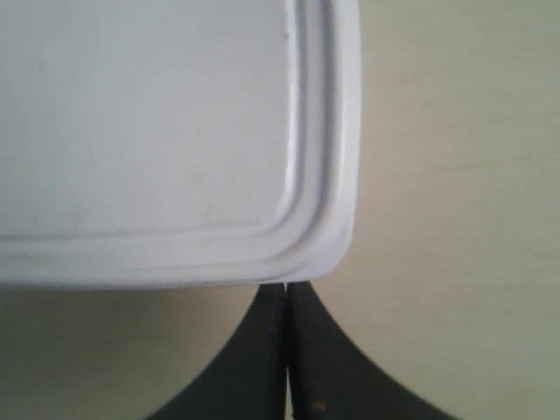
Does point column 94, row 348 fall at a range of less than 40 cm from the camera?
Answer: Yep.
How far from the camera would you say the container seen at column 150, row 115 is?
Answer: 17.7 cm.
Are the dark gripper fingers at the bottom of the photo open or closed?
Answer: closed together
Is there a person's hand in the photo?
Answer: No, there isn't.
Can you tell me whether point column 295, row 287 or point column 241, row 372 is closer to the camera?
Answer: Point column 241, row 372.
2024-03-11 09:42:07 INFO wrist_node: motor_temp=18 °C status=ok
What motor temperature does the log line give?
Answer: The log line gives a motor temperature of 18 °C.
Between the container seen at column 150, row 115 and point column 241, row 372, what's the distance?
Answer: 12.9 cm.
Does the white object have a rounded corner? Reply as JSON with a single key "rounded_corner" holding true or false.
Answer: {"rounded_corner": true}
